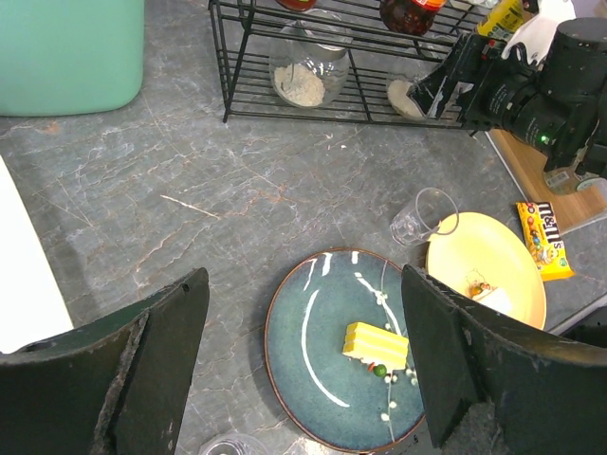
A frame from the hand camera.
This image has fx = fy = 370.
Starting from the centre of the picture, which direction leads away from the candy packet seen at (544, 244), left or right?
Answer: left
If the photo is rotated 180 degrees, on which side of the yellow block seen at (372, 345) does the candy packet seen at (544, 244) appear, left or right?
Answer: left
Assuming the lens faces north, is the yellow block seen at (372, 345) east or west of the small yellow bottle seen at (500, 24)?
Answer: west
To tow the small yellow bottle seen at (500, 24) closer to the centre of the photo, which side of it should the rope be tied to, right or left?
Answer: left
